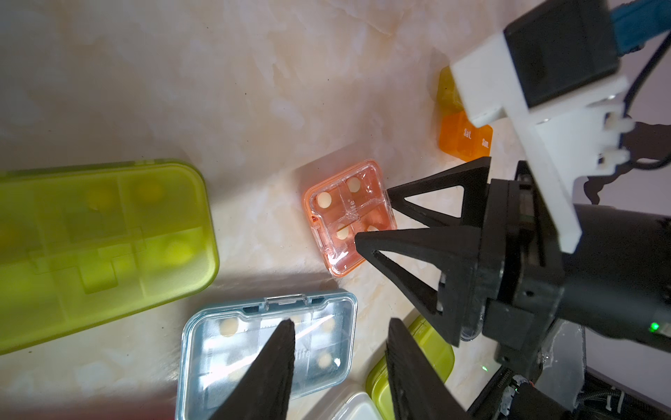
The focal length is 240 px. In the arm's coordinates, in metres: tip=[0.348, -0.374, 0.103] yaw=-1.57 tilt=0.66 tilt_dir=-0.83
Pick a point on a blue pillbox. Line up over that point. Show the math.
Blue pillbox: pixel (242, 342)
Going straight down, the gripper lands at: (276, 274)
Offset right in the picture ~ -0.026 m
Offset up in the picture ~ -0.032 m
Picture right, in the arm's axes = (cos(yaw), sin(yaw)) = (cos(-1.57), sin(-1.57)) = (0.001, -1.000)
Picture up, in the arm's axes = (-sin(yaw), cos(yaw)) = (1.000, 0.001)
Move = offset right * picture right + offset up * picture up = -0.026 * (0.001, -1.000) + (-0.032) * (1.000, 0.001) = (-0.032, 0.026) m
Target = tip + move = (0.348, -0.374) + (-0.032, 0.026) = (0.316, -0.348) m
Length of the move = sqrt((-0.032)**2 + 0.026**2) = 0.041 m
Already lined up (within 0.02 m)? 0.041 >= 0.02, so no
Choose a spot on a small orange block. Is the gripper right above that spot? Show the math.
Small orange block: pixel (467, 140)
Going straight down, the gripper lands at: (276, 274)
Offset right in the picture ~ 0.191 m
Offset up in the picture ~ 0.105 m
Picture right, in the arm's axes = (cos(yaw), sin(yaw)) = (cos(-1.57), sin(-1.57)) = (0.001, -1.000)
Picture up, in the arm's axes = (-sin(yaw), cos(yaw)) = (1.000, 0.001)
Move = offset right * picture right + offset up * picture up = 0.191 * (0.001, -1.000) + 0.105 * (1.000, 0.001) = (0.105, -0.191) m
Target = tip + move = (0.348, -0.374) + (0.105, -0.191) = (0.453, -0.565) m
Length of the move = sqrt(0.105**2 + (-0.191)**2) = 0.218 m
Lined up (within 0.02 m)? 0.218 >= 0.02, so no
